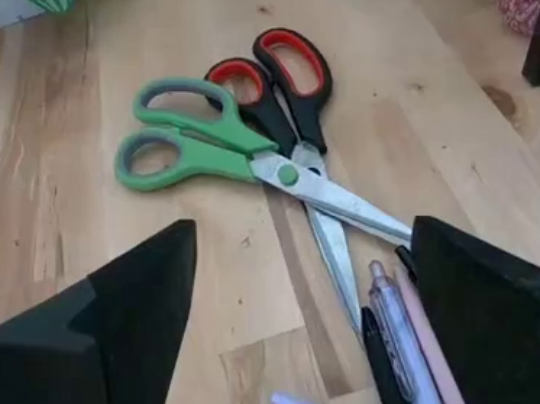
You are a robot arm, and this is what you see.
**Along the image's horizontal axis, which side of the lavender pen located at x=408, y=362 do the jaws fall on?
[a] left
[b] right**
a

**To get the lavender pen located at x=408, y=362 to the scissors located at x=303, y=146, which way does it have to go in the frame: down or up?
[a] up
[b] down**
a

**With respect to the lavender pen located at x=408, y=362, is the scissors located at x=303, y=146 on the right or the left as seen in the photo?
[a] left
[b] right**
a

